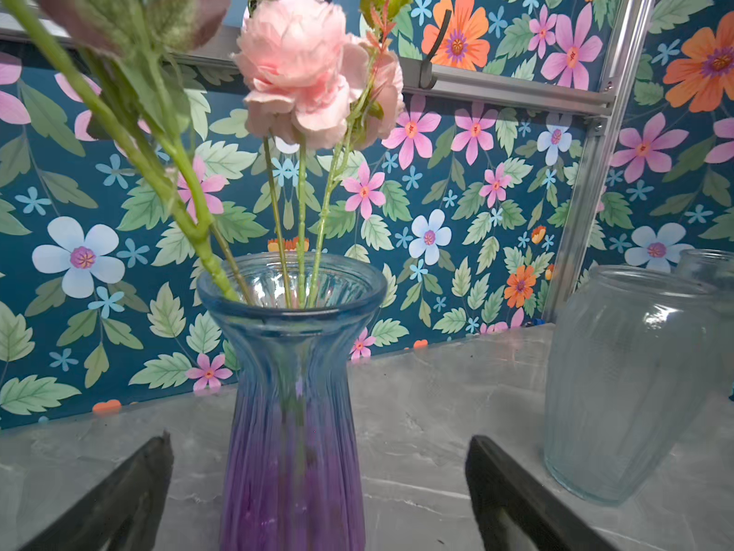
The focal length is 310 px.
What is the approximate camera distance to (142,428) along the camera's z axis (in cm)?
32.0

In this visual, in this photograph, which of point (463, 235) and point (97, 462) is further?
point (463, 235)

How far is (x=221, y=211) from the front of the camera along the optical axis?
377mm

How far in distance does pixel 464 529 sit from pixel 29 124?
0.549 metres

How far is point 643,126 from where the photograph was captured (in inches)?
24.24

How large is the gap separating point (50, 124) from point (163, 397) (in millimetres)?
334

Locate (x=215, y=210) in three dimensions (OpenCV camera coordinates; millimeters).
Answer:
(-198, -79, 373)

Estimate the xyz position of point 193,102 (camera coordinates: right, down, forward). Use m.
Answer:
(-0.203, -0.188, 0.332)

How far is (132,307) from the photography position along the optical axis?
1.150 ft

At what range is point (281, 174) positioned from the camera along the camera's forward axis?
40.4 cm

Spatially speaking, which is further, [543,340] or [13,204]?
[543,340]

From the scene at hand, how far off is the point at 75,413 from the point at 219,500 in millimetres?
258

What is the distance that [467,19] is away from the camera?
1.541 feet

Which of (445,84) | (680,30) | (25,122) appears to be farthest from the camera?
(680,30)

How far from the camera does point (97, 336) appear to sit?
33.7 cm

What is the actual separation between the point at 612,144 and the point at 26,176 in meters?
0.899

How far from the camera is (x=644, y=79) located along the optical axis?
2.005ft

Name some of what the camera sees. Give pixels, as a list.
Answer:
- clear glass vase [622,381]
